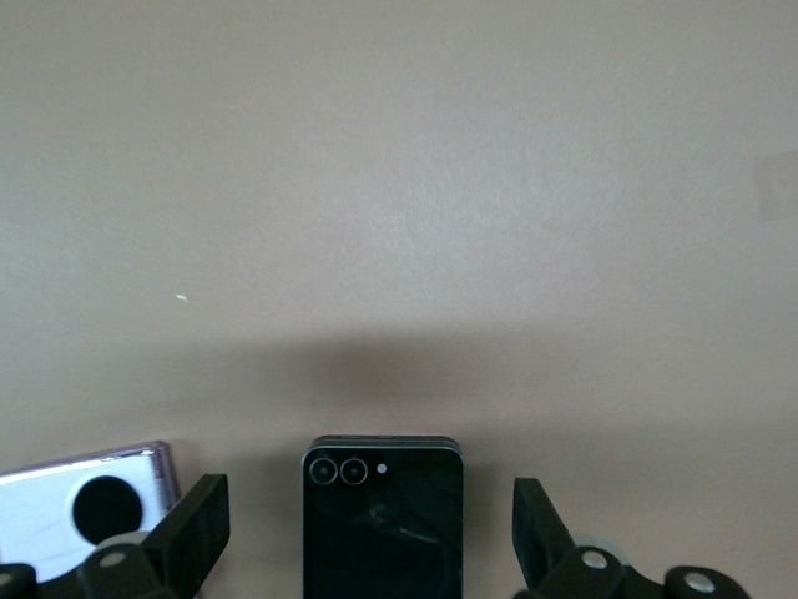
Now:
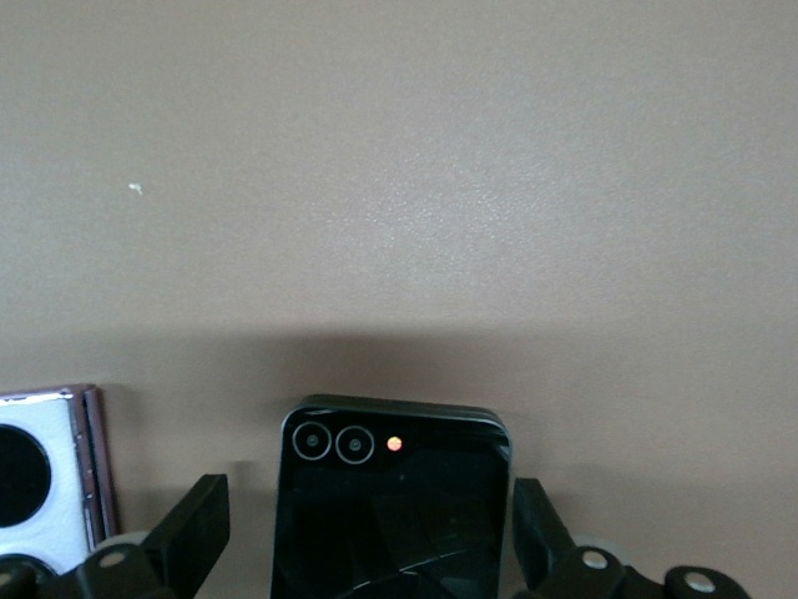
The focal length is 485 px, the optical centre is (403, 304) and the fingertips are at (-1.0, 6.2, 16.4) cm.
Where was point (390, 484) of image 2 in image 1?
[381, 497]
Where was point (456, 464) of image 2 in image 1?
[426, 480]
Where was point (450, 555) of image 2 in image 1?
[429, 558]
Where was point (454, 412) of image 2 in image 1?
[421, 442]
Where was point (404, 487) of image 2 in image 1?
[391, 499]
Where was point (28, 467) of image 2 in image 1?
[126, 504]
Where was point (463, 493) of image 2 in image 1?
[433, 501]
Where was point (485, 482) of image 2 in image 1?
[448, 495]
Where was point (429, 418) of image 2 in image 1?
[404, 449]
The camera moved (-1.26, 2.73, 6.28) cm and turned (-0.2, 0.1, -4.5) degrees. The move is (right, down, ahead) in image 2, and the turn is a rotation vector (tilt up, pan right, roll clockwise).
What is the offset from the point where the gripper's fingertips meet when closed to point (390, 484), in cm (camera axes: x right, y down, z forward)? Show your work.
Match in image 1: (381, 497)
Lens distortion: small
Corrected for the turn = (381, 497) rotated by (0.2, -0.1, 4.5) degrees = (365, 493)
Parallax in x = 365 − 390 = -25 px
Pixels from centre = 365 − 403 = -38 px
Depth = (focal length × move right − pixels from centre × move ahead) / parallax = (485 × (-1.26) − (-38) × 6.28) / (-25) = (-611.1 − (-238.64)) / (-25) = -372.46 / (-25) = 14.9 cm
Right of the camera = (x − centre x) × depth / focal length = (390 − 403) × 14.9 / 485 = -0.4 cm
Down from the camera = (y − centre y) × depth / focal length = (484 − 304) × 14.9 / 485 = 5.5 cm
From the fingertips = (right, down, depth) − fingertips = (-0.4, 5.5, 14.9) − (-1.0, 6.2, 16.4) = (0.6, -0.7, -1.5) cm
Between the fingers? yes
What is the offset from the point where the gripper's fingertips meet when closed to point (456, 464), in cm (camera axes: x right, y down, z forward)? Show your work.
Match in image 1: (426, 480)
Lens distortion: small
Corrected for the turn = (426, 480) rotated by (0.2, -0.1, 4.5) degrees = (411, 479)
Parallax in x = 411 − 456 = -45 px
Pixels from centre = 411 − 403 = 8 px
Depth = (focal length × move right − pixels from centre × move ahead) / parallax = (485 × (-1.26) − 8 × 6.28) / (-45) = (-611.1 − 50.24) / (-45) = -661.34 / (-45) = 14.7 cm
Right of the camera = (x − centre x) × depth / focal length = (456 − 403) × 14.7 / 485 = 1.6 cm
Down from the camera = (y − centre y) × depth / focal length = (464 − 304) × 14.7 / 485 = 4.8 cm
From the fingertips = (right, down, depth) − fingertips = (1.6, 4.8, 14.7) − (-1.0, 6.2, 16.4) = (2.6, -1.4, -1.7) cm
Between the fingers? maybe
